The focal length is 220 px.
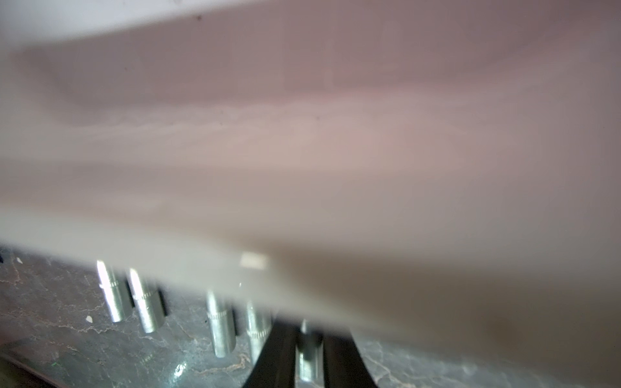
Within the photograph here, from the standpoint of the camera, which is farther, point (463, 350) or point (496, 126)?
point (463, 350)

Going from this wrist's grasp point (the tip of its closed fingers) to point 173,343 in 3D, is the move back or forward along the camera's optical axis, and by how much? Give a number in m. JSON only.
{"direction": "forward", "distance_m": 0.051}

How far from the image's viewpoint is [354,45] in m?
0.06

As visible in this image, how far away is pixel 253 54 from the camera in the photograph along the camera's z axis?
7.4 cm

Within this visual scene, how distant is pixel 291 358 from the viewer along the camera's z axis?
2.65 inches

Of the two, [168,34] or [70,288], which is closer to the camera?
[168,34]

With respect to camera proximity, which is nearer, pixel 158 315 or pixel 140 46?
pixel 140 46

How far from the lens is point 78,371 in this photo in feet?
0.69

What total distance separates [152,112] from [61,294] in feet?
0.63

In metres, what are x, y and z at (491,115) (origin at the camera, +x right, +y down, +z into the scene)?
(0.052, -0.020, 0.061)

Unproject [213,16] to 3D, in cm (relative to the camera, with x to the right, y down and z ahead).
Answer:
(-3.2, -5.6, 7.4)

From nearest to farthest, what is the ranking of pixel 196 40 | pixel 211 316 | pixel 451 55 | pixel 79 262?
1. pixel 451 55
2. pixel 196 40
3. pixel 211 316
4. pixel 79 262

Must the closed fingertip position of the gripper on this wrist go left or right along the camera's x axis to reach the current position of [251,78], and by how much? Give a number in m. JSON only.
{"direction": "left", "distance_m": 0.020}

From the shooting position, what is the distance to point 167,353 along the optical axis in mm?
153

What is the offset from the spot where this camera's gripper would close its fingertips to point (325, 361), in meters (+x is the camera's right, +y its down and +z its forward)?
(0.005, -0.001, -0.027)

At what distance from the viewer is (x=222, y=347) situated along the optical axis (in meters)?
0.12

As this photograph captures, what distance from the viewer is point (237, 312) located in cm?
11.8

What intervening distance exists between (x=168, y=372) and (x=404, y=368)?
16.6 cm

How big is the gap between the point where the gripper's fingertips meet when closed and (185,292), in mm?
78

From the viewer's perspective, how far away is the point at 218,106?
0.271 ft

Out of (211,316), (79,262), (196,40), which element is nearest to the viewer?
(196,40)

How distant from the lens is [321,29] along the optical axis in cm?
6.6

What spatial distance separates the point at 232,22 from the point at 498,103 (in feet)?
0.28

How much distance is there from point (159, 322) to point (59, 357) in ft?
0.64

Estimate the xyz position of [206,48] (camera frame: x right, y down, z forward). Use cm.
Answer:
(-3.6, -4.8, 7.8)

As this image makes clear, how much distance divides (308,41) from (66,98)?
0.12 metres

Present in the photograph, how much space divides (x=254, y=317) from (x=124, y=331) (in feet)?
0.44
